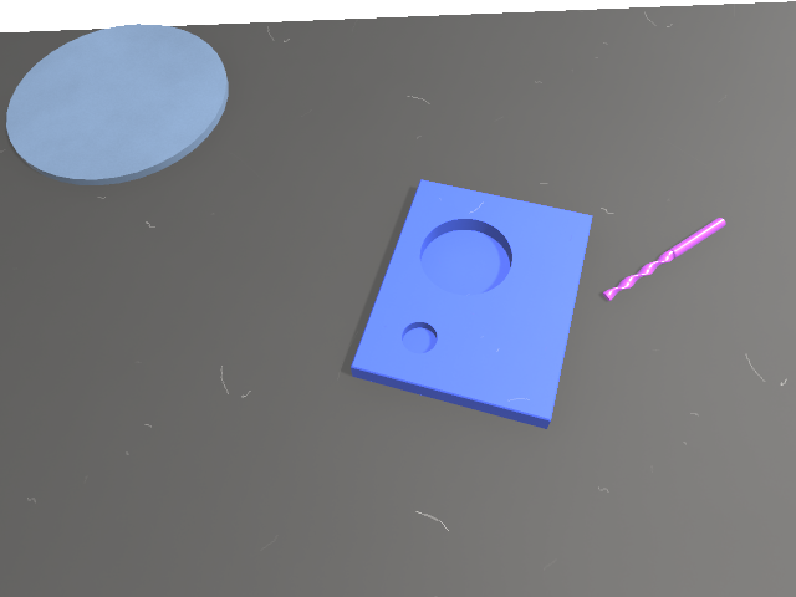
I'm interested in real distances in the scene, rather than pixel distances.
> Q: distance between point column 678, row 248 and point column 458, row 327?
~10 centimeters
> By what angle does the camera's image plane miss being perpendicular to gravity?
~30°
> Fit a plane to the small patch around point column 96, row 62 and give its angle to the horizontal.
~0°
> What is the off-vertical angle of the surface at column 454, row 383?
~90°
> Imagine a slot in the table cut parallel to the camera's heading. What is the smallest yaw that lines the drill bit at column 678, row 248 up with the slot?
~60°
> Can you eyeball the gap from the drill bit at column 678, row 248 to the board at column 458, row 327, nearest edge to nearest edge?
~1 centimeter
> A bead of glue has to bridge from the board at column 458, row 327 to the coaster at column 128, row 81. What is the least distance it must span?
~10 centimeters
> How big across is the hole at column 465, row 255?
~4 centimeters
